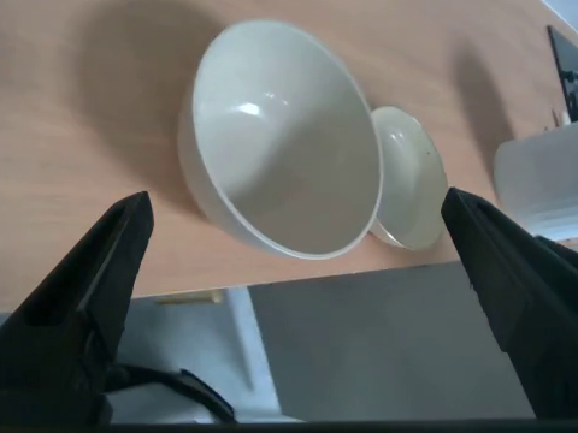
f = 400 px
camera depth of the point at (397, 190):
41.6 cm
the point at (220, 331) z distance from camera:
111.2 cm
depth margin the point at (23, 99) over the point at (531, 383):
12.1 cm
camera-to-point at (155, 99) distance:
26.1 cm
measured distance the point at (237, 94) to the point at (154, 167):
8.1 cm
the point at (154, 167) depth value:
25.2 cm
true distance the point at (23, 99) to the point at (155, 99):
7.8 cm
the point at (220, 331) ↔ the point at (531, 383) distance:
109.4 cm
